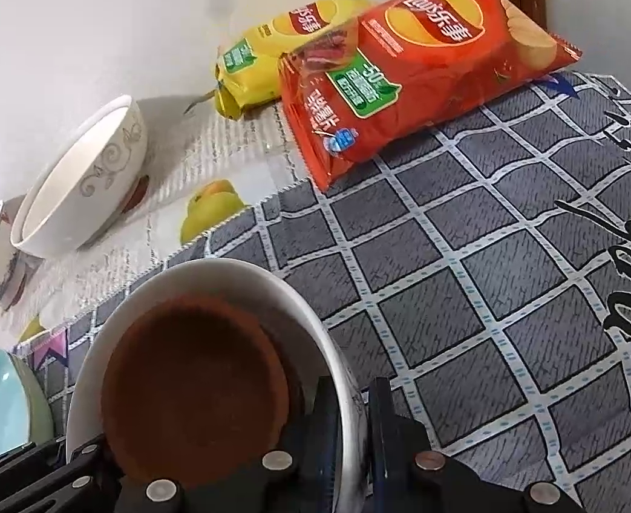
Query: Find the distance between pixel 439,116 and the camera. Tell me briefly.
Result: Depth: 8.0 inches.
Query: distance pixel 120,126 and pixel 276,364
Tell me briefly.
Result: Roughly 11.2 inches in a straight line.
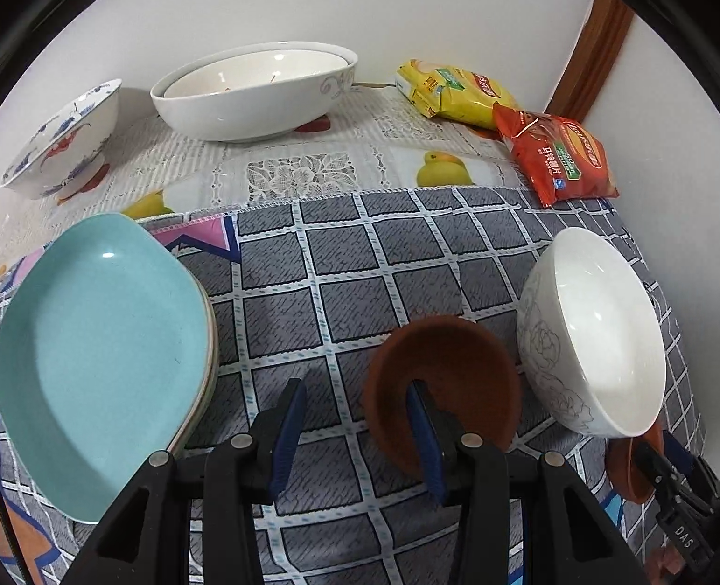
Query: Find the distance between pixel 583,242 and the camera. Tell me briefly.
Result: Depth: 5.3 inches.
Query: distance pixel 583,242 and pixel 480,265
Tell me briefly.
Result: Roughly 2.9 inches in a straight line.
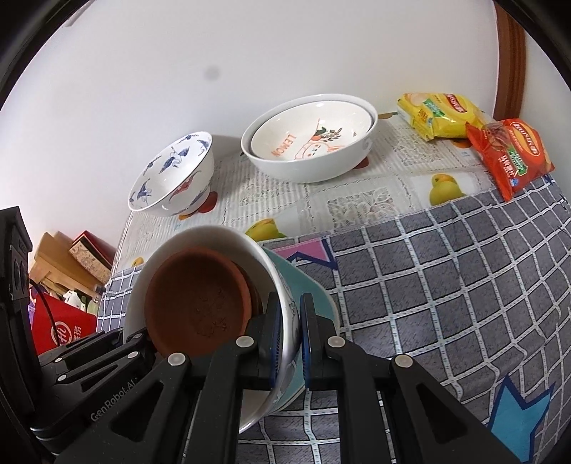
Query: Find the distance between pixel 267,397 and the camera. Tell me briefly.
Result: Depth: 3.1 inches.
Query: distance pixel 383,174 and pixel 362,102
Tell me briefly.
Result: Roughly 4.7 inches in a straight line.
